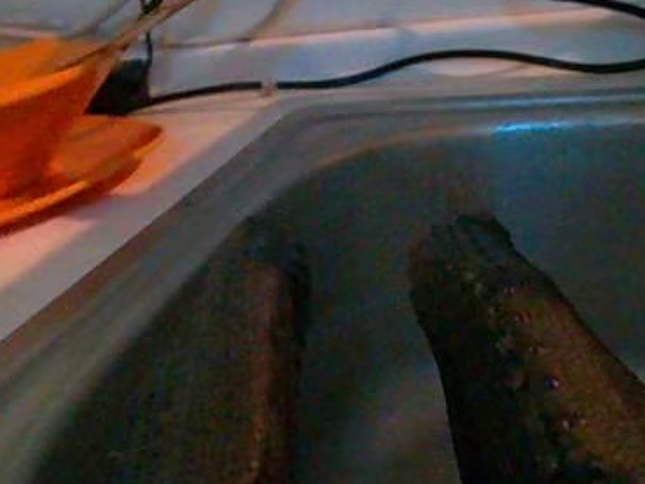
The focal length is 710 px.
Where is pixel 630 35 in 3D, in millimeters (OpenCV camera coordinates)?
(182, -122, 407)

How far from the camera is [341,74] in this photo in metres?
0.473

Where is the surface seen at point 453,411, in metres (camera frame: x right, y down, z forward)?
(0.015, 0.020, 0.085)

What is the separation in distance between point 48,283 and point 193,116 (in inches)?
8.59

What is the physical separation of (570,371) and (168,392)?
0.037 meters

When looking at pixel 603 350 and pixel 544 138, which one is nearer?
pixel 603 350

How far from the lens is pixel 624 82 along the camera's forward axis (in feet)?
1.282

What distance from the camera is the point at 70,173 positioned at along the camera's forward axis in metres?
0.354

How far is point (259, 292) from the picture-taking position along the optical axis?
0.081 meters

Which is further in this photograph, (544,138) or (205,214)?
(544,138)

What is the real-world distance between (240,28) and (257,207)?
226mm

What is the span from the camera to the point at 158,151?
405 mm

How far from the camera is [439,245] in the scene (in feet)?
0.301

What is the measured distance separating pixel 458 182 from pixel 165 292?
189 millimetres

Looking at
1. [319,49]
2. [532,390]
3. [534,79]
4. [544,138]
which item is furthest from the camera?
[319,49]

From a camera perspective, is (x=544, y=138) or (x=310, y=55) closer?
(x=544, y=138)

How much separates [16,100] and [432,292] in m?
0.261

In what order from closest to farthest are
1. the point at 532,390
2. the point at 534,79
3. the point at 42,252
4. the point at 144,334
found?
1. the point at 532,390
2. the point at 144,334
3. the point at 42,252
4. the point at 534,79

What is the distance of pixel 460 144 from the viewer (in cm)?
37.6

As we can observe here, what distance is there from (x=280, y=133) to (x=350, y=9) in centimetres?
12.7

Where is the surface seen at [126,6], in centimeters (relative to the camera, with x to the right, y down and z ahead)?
(-14.1, -16.9, 49.1)

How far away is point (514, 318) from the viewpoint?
0.073m

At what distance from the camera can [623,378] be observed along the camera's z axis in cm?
6.7
